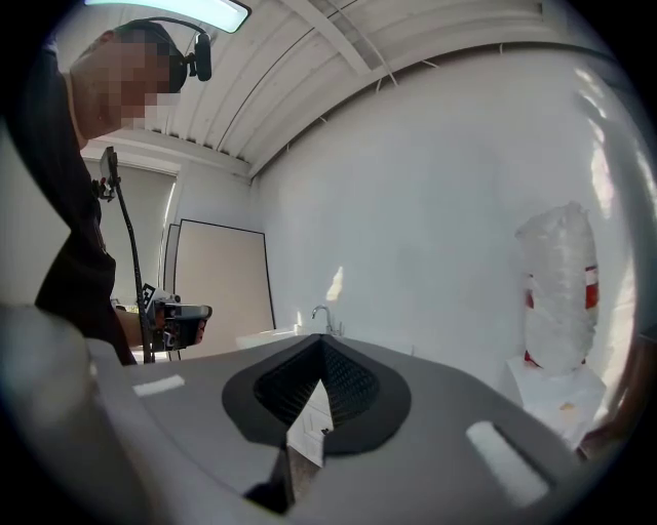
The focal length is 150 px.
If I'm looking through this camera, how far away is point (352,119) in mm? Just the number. 1040
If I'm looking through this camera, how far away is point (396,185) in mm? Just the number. 810
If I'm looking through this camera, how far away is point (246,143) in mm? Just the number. 1537
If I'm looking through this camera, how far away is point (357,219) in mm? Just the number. 969
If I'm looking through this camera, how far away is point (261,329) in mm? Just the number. 1357
